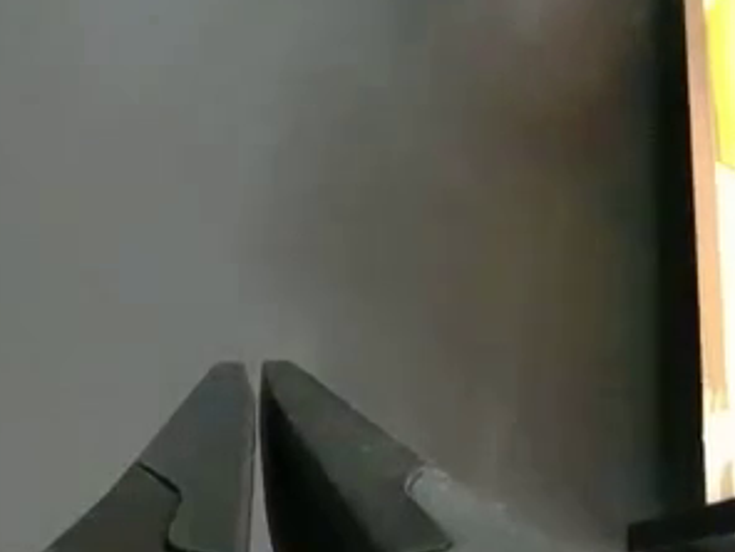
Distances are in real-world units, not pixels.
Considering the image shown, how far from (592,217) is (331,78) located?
0.418ft

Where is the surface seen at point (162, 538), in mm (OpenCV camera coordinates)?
(-16, 20, 61)

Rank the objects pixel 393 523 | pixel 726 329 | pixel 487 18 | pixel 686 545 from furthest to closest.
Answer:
1. pixel 487 18
2. pixel 726 329
3. pixel 686 545
4. pixel 393 523

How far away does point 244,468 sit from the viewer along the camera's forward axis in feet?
0.248

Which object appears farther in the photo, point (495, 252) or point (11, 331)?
point (495, 252)

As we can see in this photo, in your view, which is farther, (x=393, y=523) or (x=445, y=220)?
(x=445, y=220)

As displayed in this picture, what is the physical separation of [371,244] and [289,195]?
3.7 centimetres

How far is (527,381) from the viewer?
32.3cm

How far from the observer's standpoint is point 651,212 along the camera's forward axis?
0.395 m

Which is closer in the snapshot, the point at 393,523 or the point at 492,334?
the point at 393,523

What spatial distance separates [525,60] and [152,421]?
25.9 cm

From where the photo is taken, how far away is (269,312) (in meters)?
0.293

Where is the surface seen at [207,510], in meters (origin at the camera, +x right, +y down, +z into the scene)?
(-0.013, 0.019, 0.066)

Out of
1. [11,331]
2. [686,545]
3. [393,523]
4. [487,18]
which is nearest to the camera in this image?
[393,523]

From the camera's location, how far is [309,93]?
1.149 feet

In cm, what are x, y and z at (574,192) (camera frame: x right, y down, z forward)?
(8.8, -3.6, 38.2)

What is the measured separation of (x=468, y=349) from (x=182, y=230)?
11.5 centimetres

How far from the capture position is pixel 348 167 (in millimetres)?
339

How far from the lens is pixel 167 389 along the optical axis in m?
0.263

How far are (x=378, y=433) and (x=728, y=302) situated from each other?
0.872 ft

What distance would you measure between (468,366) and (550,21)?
0.683ft

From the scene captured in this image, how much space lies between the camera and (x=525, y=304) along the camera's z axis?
34.0cm

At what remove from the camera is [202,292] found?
286 mm
